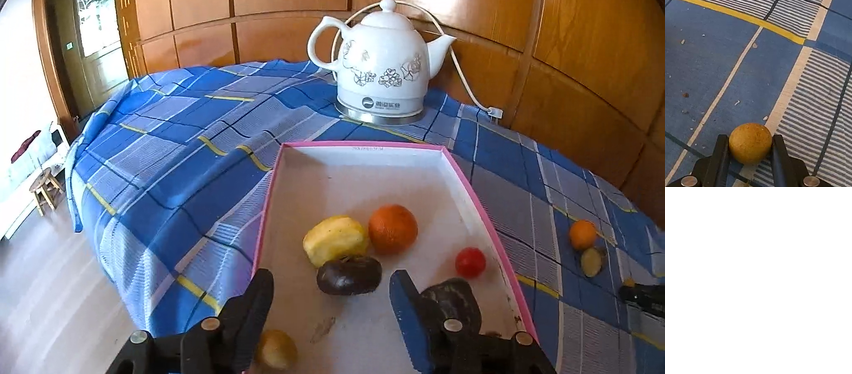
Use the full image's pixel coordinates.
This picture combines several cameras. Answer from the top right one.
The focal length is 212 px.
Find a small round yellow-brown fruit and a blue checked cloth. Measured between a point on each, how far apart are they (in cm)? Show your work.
Small round yellow-brown fruit: pixel (750, 143), depth: about 10.6 cm
Blue checked cloth: pixel (823, 16), depth: about 17.0 cm
Gap across the image: about 11.0 cm
Depth gap = 17.0 - 10.6 = 6.4 cm
Distance = sqrt(gap across the image^2 + depth gap^2) = sqrt(11.0^2 + 6.4^2) = 12.7 cm
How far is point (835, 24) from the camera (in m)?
0.166
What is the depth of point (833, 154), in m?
0.120
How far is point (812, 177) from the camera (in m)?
0.079
